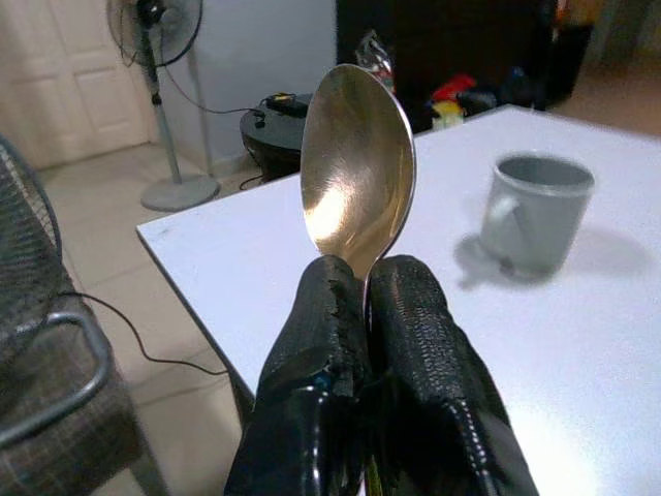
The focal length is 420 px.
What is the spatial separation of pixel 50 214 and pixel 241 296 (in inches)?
18.85

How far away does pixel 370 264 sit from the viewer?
0.111 meters

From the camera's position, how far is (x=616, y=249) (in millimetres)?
419

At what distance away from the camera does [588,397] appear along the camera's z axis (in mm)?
282

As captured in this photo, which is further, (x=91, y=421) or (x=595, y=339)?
(x=91, y=421)

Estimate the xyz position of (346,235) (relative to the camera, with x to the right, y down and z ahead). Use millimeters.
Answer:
(5, -2, 121)

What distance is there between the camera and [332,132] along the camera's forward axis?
128mm

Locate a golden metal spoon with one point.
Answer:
(355, 171)

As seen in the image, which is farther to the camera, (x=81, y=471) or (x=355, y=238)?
(x=81, y=471)

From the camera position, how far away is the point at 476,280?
385 millimetres

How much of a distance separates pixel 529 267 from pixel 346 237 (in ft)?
1.045

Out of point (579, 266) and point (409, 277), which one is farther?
point (579, 266)

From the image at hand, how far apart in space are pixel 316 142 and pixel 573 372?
0.276 m

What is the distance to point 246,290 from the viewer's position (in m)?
0.383

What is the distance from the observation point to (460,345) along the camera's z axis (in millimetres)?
65

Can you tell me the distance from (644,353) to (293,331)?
35.0 cm

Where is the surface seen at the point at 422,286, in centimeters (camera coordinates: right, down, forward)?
(1.8, 0.8, 7.9)

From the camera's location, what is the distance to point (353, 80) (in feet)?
0.389
